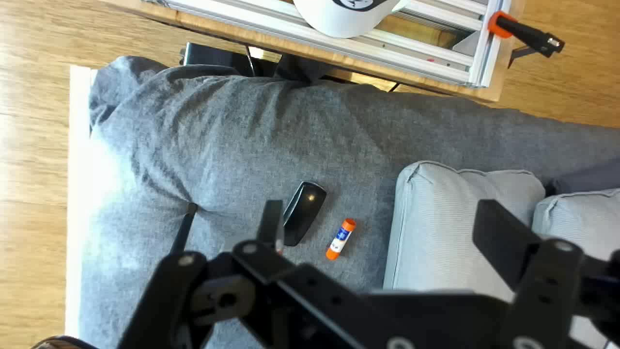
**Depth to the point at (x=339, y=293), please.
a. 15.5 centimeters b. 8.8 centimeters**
b. 8.8 centimeters

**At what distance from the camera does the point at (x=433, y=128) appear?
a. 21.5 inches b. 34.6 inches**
b. 34.6 inches

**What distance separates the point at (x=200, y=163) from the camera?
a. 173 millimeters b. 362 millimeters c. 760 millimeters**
c. 760 millimeters

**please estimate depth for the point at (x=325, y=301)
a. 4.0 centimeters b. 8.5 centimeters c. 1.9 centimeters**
b. 8.5 centimeters

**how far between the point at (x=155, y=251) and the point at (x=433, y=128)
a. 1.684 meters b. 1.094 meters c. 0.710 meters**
c. 0.710 meters

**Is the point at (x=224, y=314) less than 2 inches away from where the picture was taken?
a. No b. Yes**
a. No

